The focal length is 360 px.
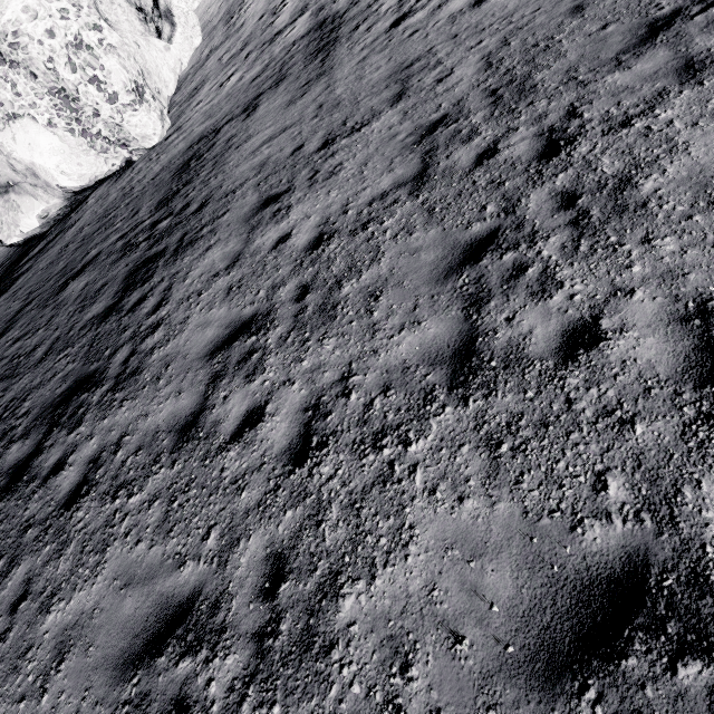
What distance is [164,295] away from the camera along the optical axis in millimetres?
8297

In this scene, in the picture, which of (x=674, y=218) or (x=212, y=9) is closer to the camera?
(x=674, y=218)

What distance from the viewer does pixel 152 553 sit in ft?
14.4

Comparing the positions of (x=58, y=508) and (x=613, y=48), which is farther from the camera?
(x=613, y=48)

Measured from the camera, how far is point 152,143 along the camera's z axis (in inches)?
696

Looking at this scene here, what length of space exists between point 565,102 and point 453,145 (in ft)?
6.19

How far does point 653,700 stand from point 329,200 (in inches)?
314

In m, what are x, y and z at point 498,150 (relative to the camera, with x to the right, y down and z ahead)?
(2.42, -3.55, 6.12)

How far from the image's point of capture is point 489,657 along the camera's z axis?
2.64 metres

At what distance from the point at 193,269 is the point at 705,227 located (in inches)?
350

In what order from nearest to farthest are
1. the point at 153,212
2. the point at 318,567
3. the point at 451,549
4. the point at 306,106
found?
the point at 451,549 → the point at 318,567 → the point at 306,106 → the point at 153,212

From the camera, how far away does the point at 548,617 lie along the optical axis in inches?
103

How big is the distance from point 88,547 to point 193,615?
2.27 m

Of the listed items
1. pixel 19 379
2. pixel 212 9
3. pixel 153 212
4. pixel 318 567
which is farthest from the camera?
pixel 212 9

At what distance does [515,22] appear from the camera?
8.65 meters

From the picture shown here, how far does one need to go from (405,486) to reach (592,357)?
2264 millimetres

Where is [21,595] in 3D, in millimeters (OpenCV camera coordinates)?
(-4607, 3273, 4906)

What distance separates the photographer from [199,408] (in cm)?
554

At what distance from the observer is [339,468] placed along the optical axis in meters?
3.99

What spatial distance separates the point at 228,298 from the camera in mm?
7023

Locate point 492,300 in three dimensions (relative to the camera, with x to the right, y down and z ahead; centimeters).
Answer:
(168, -70, 441)

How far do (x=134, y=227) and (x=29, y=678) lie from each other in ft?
40.4

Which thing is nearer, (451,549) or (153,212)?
(451,549)
